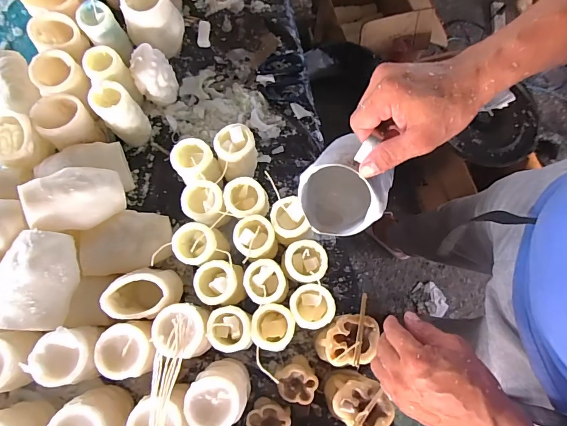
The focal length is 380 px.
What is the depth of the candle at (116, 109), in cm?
55.1
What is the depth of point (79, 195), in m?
0.470
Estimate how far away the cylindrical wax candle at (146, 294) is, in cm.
48.0
